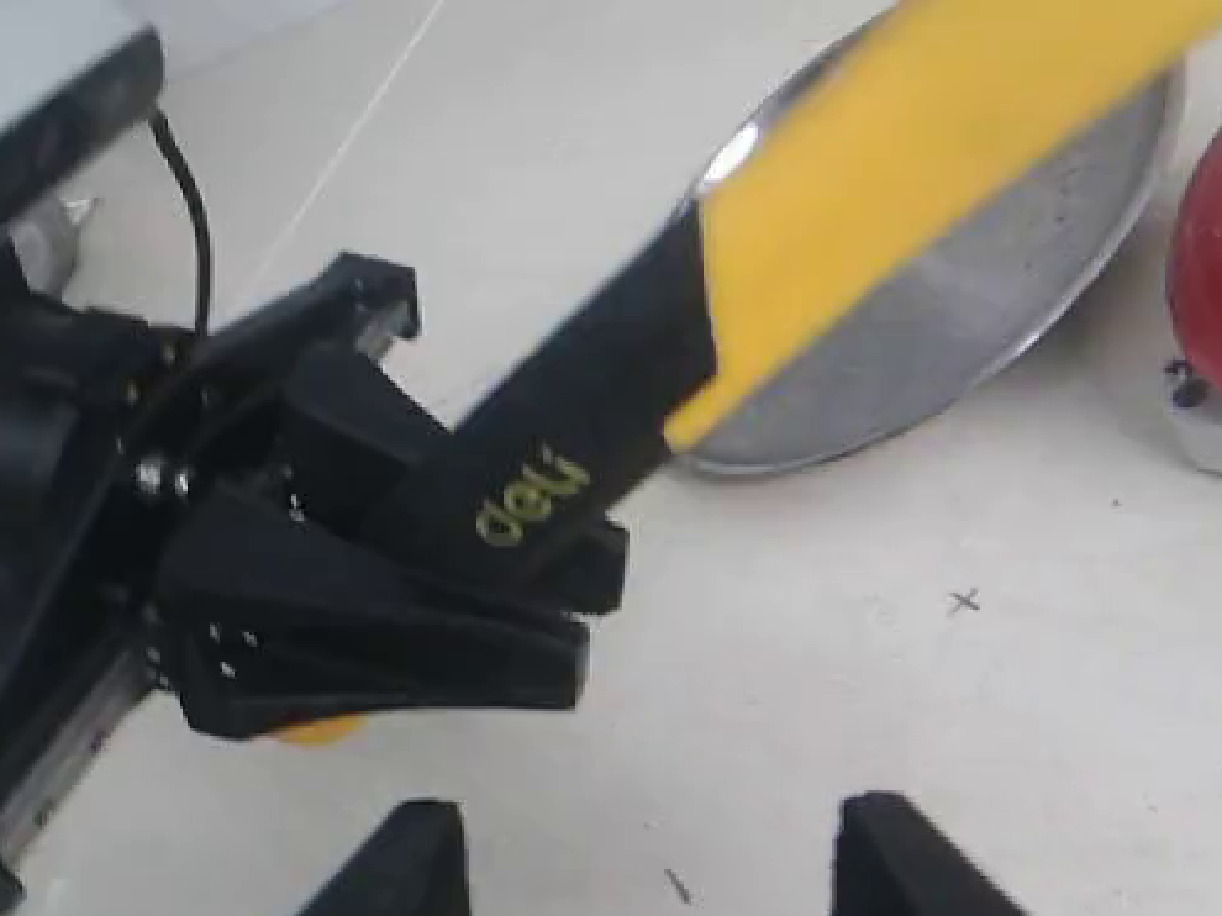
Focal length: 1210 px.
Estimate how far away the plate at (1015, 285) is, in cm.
32.8
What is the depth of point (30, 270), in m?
1.300
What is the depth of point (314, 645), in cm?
21.0
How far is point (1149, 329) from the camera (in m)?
0.317
